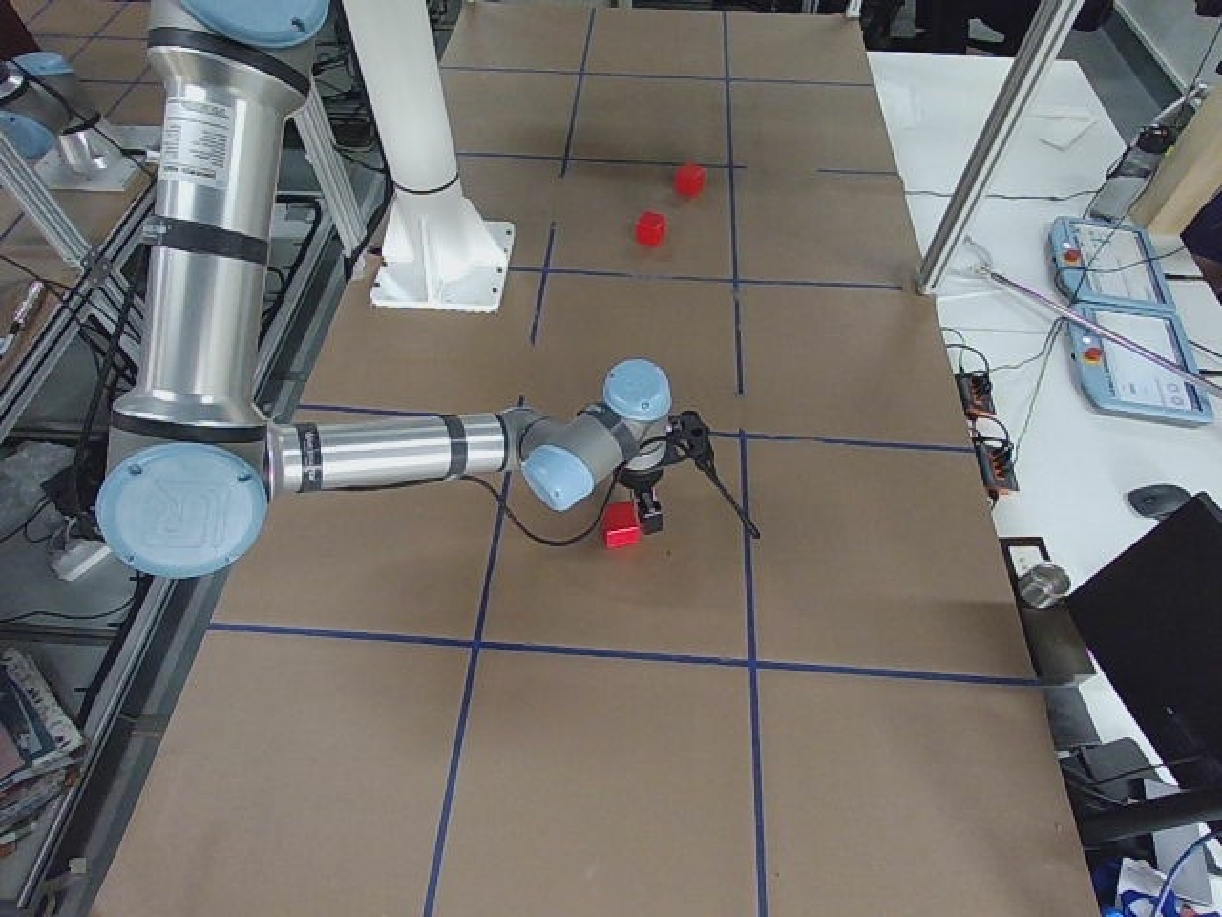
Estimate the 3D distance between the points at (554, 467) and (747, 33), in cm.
185.6
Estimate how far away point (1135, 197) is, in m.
1.68
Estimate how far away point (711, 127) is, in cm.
179.9
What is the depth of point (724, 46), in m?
2.05
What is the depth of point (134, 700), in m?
1.79
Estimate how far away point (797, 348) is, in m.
1.36
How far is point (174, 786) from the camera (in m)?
0.91
